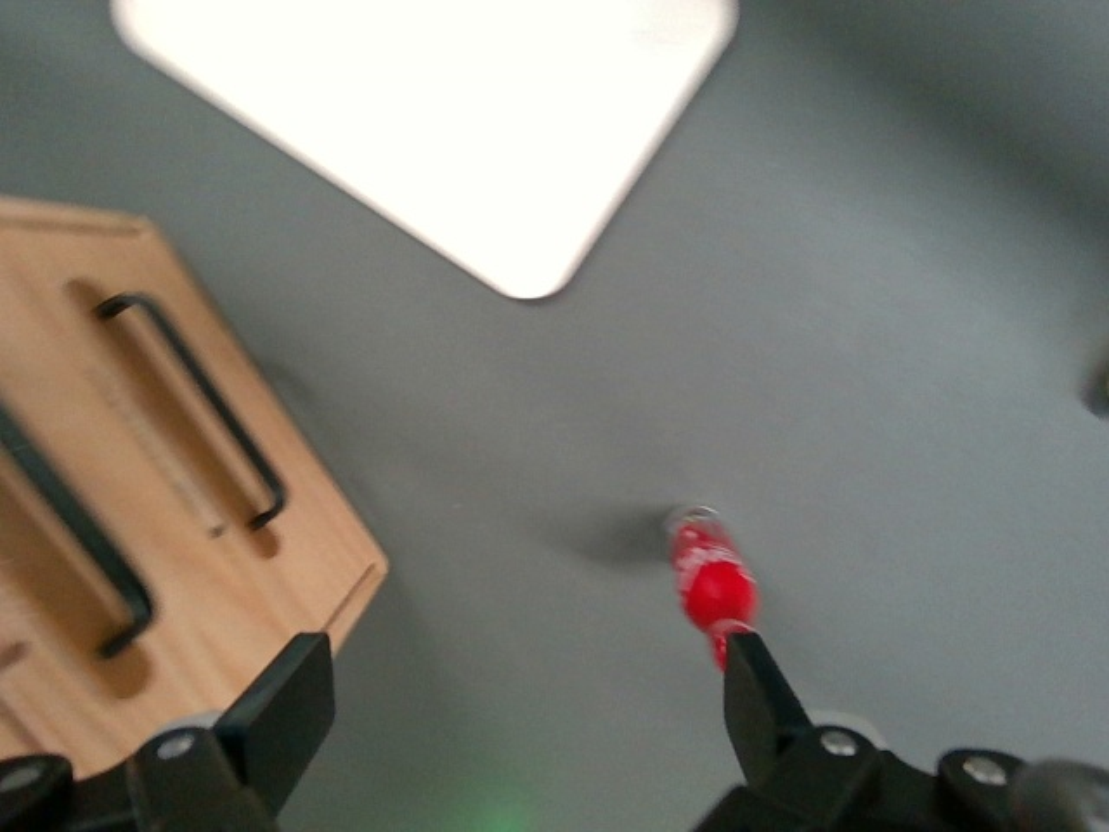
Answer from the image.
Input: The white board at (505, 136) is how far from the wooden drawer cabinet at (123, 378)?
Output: 30.9 cm
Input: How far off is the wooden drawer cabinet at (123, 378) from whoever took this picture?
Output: 39.7 cm
